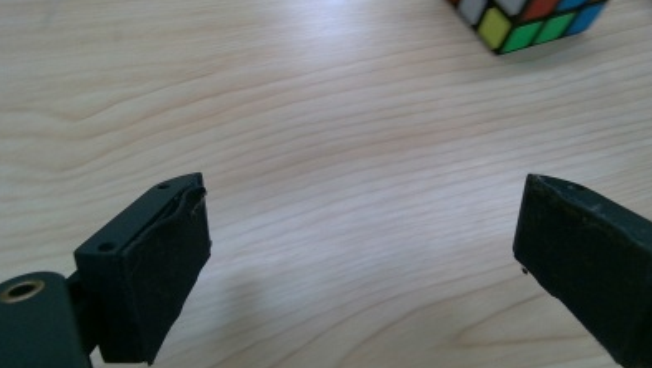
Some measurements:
- Say how far the point at column 97, row 120 is from the cube at column 528, row 15. Tell me briefly.
- My estimate is 19.4 centimeters.
- Say how far the point at column 554, row 10 is from the point at column 518, row 183. Tell me briefly.
- My estimate is 8.6 centimeters.
- Say how far the point at column 390, row 93 is from the point at column 186, row 92. Tell me briefly.
- My estimate is 9.2 centimeters.
